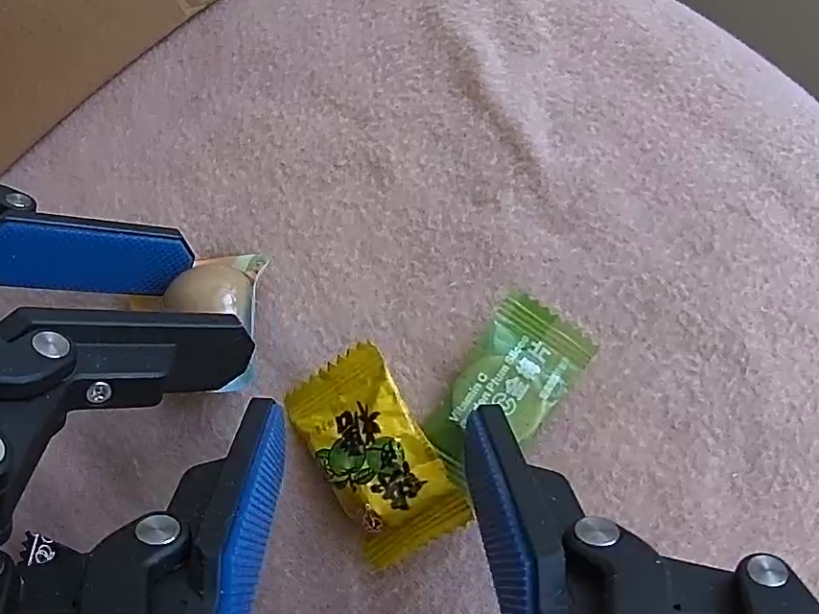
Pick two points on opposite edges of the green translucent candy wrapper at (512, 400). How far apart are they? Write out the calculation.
True size ≈ 2.2 cm
Opposite edges: (461, 368), (545, 421)
Size in the image = √((545 - 461)² + (421 - 368)²) = 99 px
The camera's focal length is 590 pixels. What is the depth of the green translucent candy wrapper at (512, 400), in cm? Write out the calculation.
Depth = focal length × true size / size in the image = 590 × 2.2 / 99 = 13.1 cm
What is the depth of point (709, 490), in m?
0.113
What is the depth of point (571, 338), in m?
0.123
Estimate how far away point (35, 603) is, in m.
0.060
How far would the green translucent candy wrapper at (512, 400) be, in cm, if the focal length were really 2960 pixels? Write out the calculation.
Depth = focal length × true size / size in the image = 2960 × 2.2 / 99 = 65.8 cm
